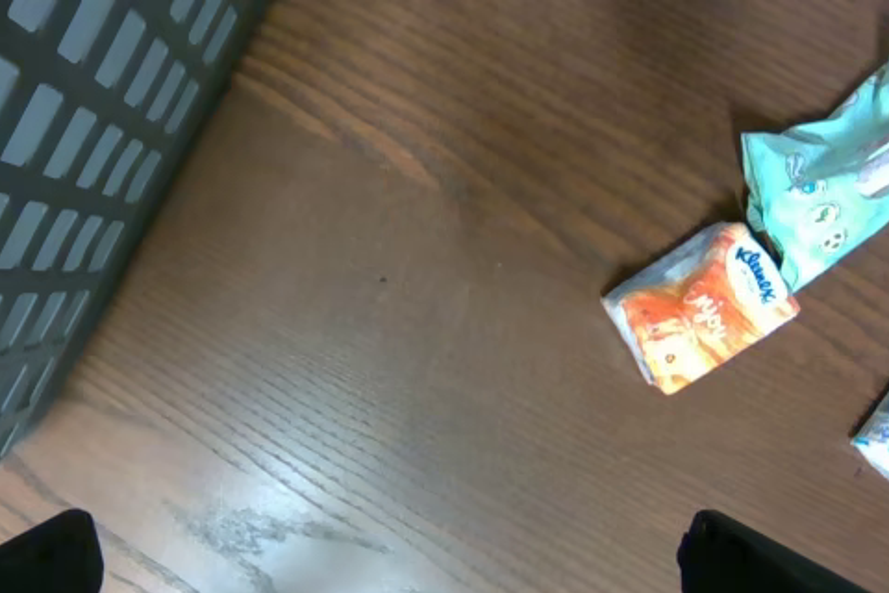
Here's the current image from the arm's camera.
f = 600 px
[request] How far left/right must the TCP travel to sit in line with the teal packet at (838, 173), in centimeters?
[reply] right by 20.3 cm
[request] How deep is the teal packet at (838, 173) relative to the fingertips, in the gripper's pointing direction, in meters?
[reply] 0.199 m
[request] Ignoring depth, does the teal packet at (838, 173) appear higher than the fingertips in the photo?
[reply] yes
